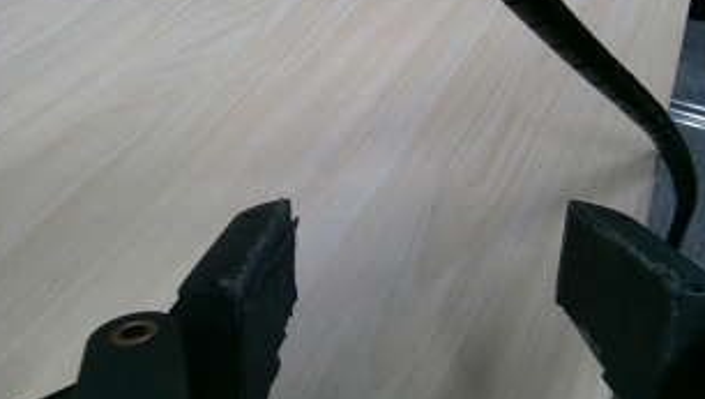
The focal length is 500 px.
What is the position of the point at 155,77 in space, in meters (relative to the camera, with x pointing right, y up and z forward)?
(-0.107, 0.066, 0.278)

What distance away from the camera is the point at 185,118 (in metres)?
0.253

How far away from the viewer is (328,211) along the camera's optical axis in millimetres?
207

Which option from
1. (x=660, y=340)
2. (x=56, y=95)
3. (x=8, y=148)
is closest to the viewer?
(x=660, y=340)

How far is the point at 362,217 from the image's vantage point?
0.203 m

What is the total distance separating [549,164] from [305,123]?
0.115 metres

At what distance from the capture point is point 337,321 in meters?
0.173

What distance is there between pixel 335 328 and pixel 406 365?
28 millimetres

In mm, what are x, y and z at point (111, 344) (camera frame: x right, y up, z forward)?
(-31, -19, 66)

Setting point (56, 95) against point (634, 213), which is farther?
point (56, 95)

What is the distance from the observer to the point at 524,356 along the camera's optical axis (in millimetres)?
158

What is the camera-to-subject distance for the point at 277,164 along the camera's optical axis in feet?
0.744

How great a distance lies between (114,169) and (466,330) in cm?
17.0

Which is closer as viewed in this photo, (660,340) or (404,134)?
(660,340)

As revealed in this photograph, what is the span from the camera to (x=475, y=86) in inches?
10.04

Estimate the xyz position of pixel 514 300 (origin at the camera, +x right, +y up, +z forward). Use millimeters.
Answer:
(57, -36, 172)

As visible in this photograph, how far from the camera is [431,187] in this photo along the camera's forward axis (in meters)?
0.211

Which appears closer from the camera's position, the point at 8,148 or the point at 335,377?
the point at 335,377

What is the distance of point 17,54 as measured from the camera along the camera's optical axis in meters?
0.301

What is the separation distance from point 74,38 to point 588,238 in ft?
1.061

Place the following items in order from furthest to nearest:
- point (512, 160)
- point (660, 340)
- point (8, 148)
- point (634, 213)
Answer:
point (8, 148) > point (512, 160) > point (634, 213) > point (660, 340)

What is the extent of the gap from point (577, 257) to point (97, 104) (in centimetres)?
25.1

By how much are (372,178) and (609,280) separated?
0.462ft
